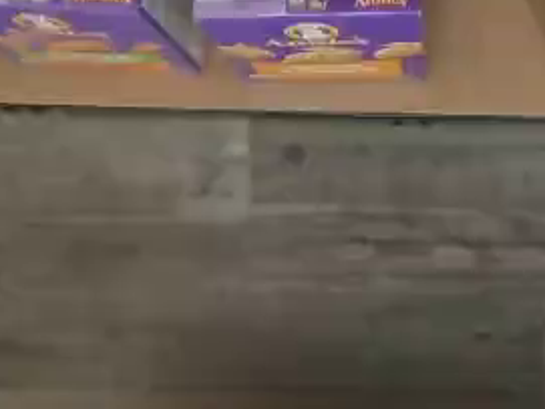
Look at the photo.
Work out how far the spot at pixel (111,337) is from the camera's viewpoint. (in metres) 1.001 metres.
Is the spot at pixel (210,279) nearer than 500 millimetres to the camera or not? No.
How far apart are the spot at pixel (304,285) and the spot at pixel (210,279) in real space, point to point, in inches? 3.0 inches.
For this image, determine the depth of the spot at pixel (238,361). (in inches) 38.7 inches.
